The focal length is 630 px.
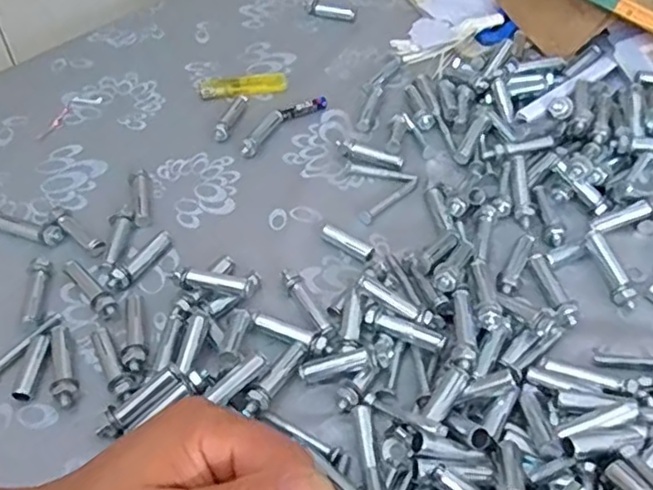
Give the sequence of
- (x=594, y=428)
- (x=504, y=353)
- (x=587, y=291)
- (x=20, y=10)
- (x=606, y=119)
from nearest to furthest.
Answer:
(x=594, y=428) → (x=504, y=353) → (x=587, y=291) → (x=606, y=119) → (x=20, y=10)

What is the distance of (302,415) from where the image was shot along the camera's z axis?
0.359 m

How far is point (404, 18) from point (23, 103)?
36.9 centimetres

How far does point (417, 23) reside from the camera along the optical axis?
0.626m

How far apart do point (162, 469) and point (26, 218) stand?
302 mm

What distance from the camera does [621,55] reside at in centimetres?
55.1

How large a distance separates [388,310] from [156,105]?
0.294m

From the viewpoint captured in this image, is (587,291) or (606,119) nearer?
(587,291)

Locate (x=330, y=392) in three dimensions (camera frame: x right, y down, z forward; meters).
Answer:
(0.002, 0.084, 0.363)

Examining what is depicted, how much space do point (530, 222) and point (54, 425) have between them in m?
0.335

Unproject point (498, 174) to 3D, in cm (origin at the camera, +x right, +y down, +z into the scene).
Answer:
(12.9, -5.3, 48.4)

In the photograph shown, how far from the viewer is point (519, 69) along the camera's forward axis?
546 mm

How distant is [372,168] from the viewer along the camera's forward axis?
1.600 feet

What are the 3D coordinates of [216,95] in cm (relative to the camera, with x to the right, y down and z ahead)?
(-9.6, -13.0, 54.7)

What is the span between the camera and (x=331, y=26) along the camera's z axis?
2.064 feet

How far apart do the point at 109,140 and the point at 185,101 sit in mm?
77

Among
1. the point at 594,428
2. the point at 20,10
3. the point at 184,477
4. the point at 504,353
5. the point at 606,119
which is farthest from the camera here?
the point at 20,10

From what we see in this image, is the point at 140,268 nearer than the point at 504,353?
No

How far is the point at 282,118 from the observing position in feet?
1.728

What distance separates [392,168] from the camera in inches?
19.11

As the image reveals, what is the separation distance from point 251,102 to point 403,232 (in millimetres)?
188

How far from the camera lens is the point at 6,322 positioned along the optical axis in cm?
38.9

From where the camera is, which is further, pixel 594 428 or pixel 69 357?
pixel 69 357
